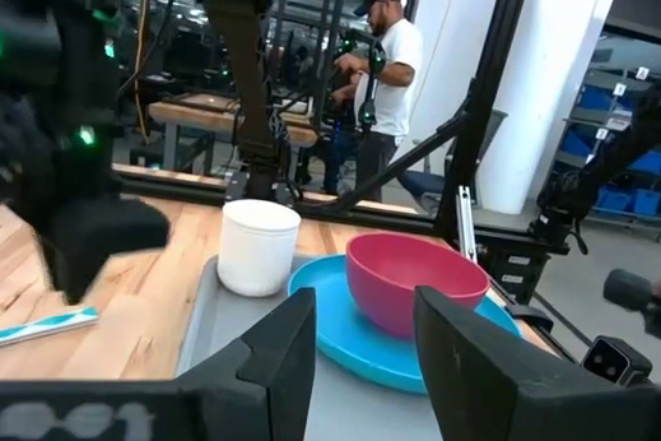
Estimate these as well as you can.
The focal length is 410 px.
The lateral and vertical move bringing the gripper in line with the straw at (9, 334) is 0.273 metres to the left and 0.135 metres down.
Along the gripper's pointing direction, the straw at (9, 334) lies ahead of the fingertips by 0.187 metres.
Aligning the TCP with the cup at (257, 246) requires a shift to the left.
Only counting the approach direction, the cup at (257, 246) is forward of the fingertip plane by 0.304 metres.
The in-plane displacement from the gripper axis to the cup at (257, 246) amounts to 0.088 metres to the left and 0.104 metres down.
